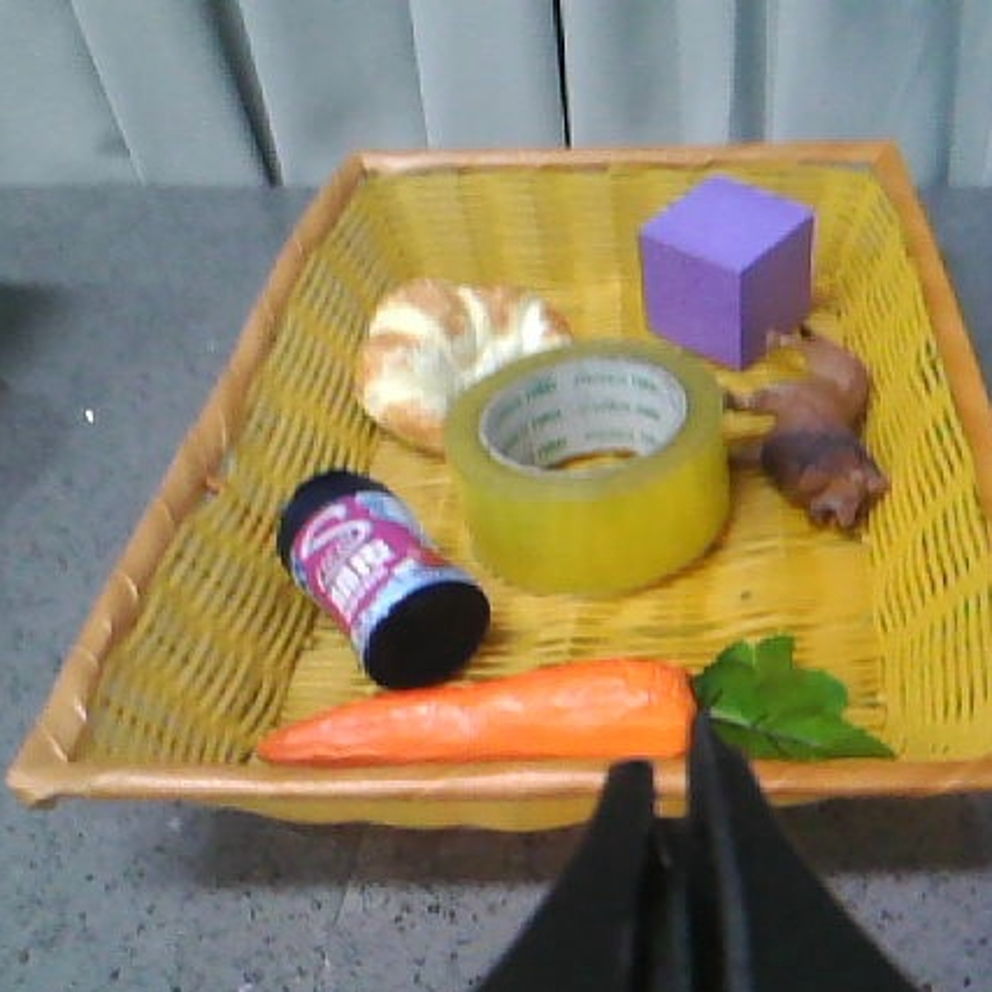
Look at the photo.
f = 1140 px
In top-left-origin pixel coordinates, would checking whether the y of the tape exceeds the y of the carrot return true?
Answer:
No
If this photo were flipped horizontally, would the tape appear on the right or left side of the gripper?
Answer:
Right
